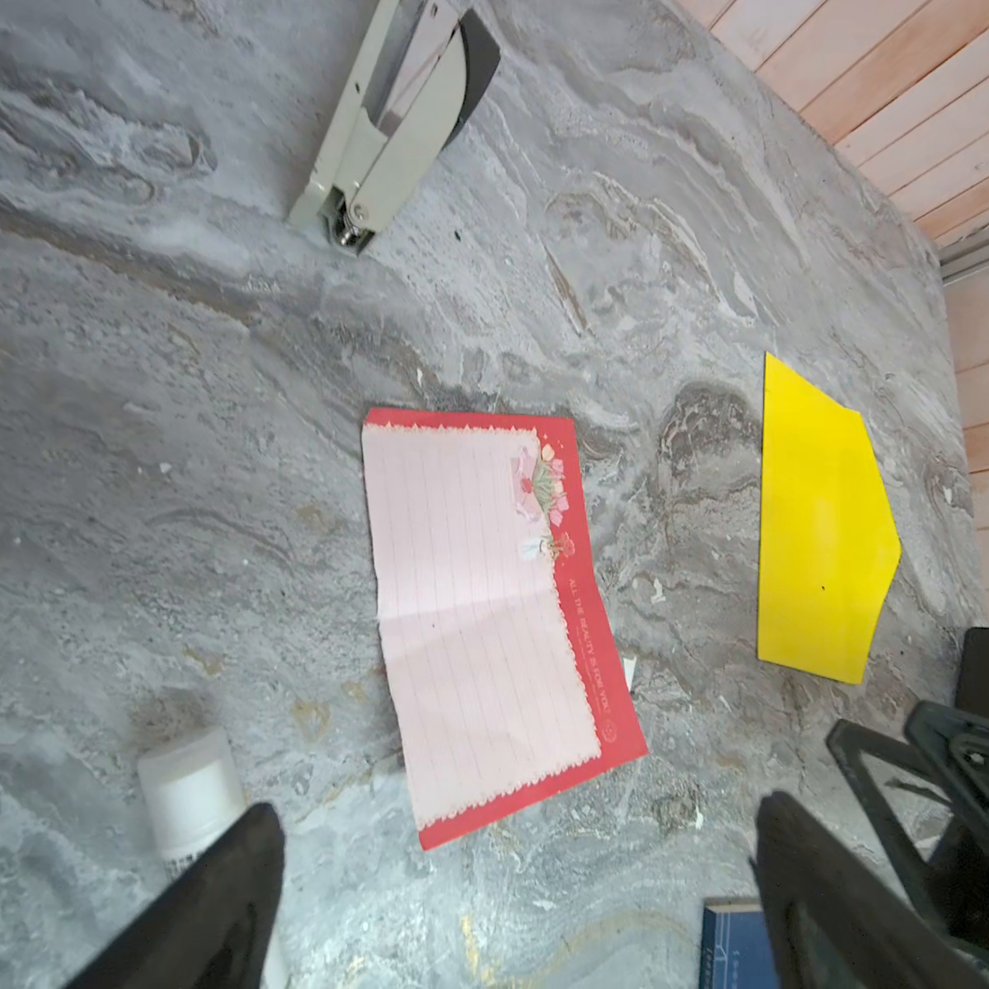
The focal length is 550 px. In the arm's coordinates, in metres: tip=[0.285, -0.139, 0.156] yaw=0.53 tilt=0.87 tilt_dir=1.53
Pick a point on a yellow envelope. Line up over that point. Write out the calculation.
Yellow envelope: at (828, 533)
Going straight down, the gripper lands at: (305, 732)
Error right in the image ~ 0.386 m
Error up in the image ~ 0.112 m
Image right, in the arm's axes = (cos(yaw), sin(yaw)) = (cos(0.53), sin(0.53)) = (0.863, 0.506)
Image up, in the arm's axes = (-sin(yaw), cos(yaw)) = (-0.506, 0.863)
Move = error right * image right + error up * image up = 0.386 * (0.863, 0.506) + 0.112 * (-0.506, 0.863) = (0.276, 0.292) m
New position = tip + move = (0.285, -0.139) + (0.276, 0.292) = (0.561, 0.153) m
Length of the move = sqrt(0.276**2 + 0.292**2) = 0.402 m
Lined up to begin with (within 0.02 m)? 0.402 >= 0.02, so no
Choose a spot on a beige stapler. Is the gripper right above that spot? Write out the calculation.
Beige stapler: at (372, 159)
Going straight down, the gripper lands at: (305, 732)
Error right in the image ~ 0.001 m
Error up in the image ~ 0.220 m
Image right, in the arm's axes = (cos(yaw), sin(yaw)) = (cos(0.53), sin(0.53)) = (0.863, 0.506)
Image up, in the arm's axes = (-sin(yaw), cos(yaw)) = (-0.506, 0.863)
Move = error right * image right + error up * image up = 0.001 * (0.863, 0.506) + 0.220 * (-0.506, 0.863) = (-0.110, 0.190) m
New position = tip + move = (0.285, -0.139) + (-0.110, 0.190) = (0.175, 0.051) m
Length of the move = sqrt((-0.110)**2 + 0.190**2) = 0.220 m
Lined up (within 0.02 m)? 0.220 >= 0.02, so no
